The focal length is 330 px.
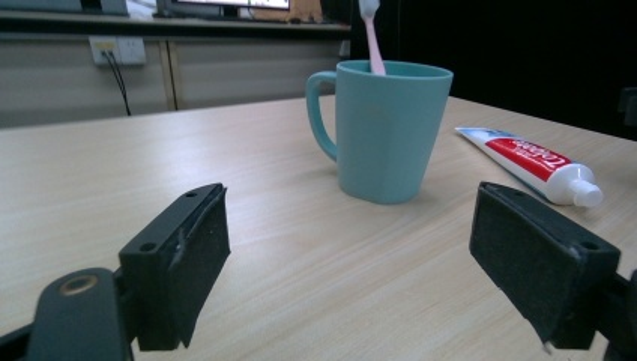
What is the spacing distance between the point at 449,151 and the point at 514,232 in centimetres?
32.4

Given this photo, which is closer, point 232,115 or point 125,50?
point 232,115

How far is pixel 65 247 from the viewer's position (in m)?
0.199

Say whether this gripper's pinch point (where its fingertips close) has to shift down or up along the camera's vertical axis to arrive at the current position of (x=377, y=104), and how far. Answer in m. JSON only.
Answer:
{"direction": "up", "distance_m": 0.059}

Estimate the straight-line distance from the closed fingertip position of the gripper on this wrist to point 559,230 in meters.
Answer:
0.061

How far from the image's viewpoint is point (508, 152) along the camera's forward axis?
0.327 metres

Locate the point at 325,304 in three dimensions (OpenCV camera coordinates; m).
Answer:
(0.003, 0.064, 0.169)

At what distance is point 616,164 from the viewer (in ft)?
1.208

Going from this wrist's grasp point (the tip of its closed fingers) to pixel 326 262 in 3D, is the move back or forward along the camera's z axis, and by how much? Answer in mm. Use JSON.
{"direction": "forward", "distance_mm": 85}

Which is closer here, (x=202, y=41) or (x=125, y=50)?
(x=125, y=50)

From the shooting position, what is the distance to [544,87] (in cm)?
93.3

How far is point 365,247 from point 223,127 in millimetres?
283

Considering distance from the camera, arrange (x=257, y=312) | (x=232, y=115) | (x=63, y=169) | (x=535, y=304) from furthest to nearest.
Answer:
(x=232, y=115)
(x=63, y=169)
(x=257, y=312)
(x=535, y=304)

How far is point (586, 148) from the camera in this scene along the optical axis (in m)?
0.414

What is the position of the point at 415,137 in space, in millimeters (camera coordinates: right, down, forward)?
(69, -31, 234)

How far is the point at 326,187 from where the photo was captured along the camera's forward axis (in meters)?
0.286

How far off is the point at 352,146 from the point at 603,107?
2.975ft

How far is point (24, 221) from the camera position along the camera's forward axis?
0.719 feet

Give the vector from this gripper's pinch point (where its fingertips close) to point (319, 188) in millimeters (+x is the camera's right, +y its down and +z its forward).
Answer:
(-9, -1, 170)

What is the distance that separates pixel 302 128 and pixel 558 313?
382 mm

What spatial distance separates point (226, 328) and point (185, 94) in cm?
140.5

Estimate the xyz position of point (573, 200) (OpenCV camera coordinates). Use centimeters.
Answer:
(20.8, 1.6, 26.4)

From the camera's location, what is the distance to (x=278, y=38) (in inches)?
47.54

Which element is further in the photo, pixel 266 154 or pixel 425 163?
pixel 266 154

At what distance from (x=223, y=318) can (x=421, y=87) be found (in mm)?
180

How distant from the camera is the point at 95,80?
3.801 ft

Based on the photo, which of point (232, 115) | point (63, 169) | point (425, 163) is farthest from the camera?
point (232, 115)
